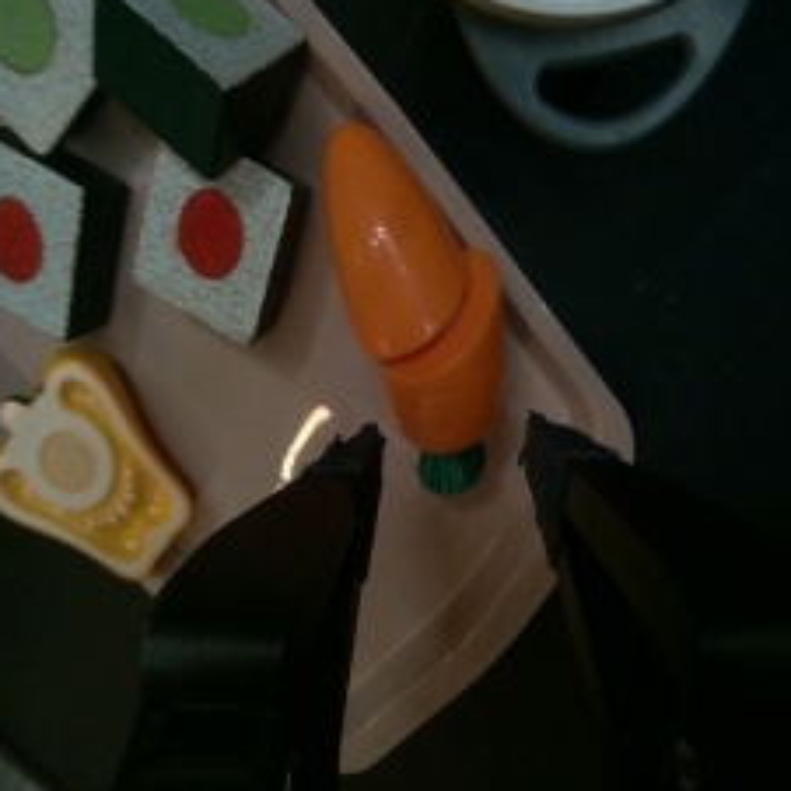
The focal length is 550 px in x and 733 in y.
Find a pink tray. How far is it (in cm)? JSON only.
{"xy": [449, 586], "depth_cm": 19.6}
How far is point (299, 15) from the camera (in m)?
0.151
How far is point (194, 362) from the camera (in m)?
0.186
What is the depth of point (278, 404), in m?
0.186
